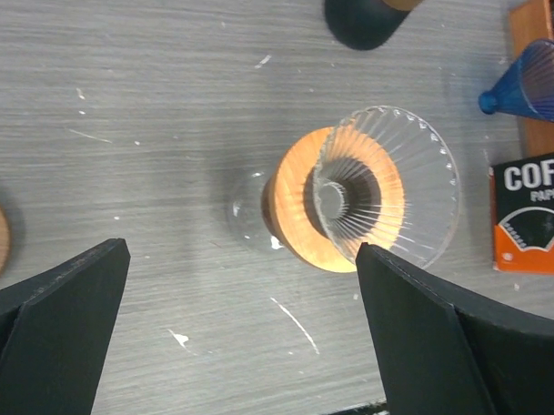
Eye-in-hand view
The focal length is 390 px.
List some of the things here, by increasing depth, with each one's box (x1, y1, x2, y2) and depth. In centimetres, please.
1. round wooden ring holder: [264, 127, 405, 273], 25.6 cm
2. clear ribbed plastic cone: [313, 106, 460, 268], 27.5 cm

